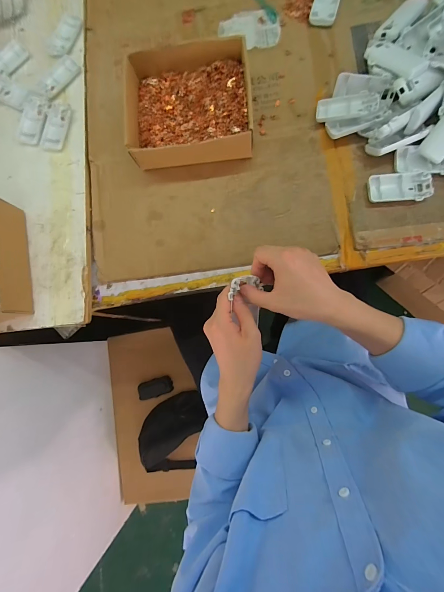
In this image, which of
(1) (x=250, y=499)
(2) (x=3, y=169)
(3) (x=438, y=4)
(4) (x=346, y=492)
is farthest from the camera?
(2) (x=3, y=169)

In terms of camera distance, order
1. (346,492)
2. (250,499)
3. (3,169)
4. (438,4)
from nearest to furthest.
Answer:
(346,492)
(250,499)
(438,4)
(3,169)

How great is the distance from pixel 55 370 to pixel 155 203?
0.464 metres

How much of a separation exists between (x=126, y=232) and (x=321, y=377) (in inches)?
16.93

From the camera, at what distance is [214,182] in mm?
498

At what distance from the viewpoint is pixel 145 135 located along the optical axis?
1.626 feet

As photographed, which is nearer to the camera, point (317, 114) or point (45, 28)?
point (317, 114)

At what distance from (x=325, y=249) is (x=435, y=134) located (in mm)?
235

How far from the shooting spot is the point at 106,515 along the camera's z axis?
29.53 inches

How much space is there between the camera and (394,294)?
105.1 cm

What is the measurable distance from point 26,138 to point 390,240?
2.263 ft

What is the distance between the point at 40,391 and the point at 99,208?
423mm

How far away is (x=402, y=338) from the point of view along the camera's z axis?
0.331 m

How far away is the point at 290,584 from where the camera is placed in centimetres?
22.8

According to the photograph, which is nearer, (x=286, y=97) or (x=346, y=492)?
(x=346, y=492)

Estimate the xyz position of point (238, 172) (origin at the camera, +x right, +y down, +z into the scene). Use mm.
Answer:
(29, -220, 494)

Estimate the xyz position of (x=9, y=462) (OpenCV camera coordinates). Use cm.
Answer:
(-40.9, 31.9, 53.4)

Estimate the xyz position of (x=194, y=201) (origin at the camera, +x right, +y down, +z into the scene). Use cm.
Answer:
(-5.0, -17.2, 50.5)

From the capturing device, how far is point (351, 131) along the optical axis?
0.454 m

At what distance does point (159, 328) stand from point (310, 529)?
0.697m

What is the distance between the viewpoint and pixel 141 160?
0.476 meters

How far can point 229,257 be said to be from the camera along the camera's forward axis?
0.489m
